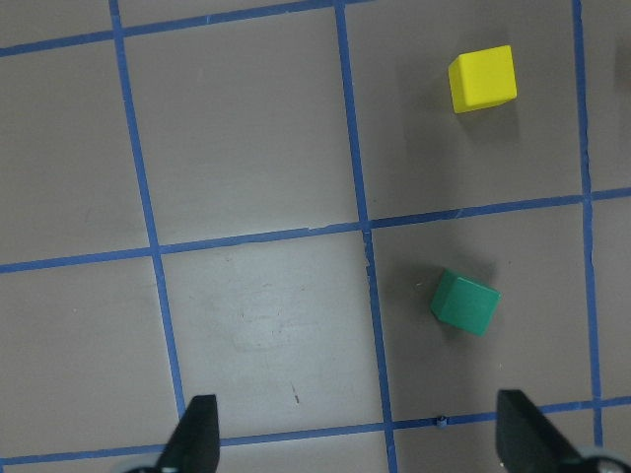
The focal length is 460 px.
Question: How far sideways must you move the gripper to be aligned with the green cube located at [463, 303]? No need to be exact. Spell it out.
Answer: right by one hundred thirty-three millimetres

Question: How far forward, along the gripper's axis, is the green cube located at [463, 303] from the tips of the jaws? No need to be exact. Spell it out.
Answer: three hundred one millimetres

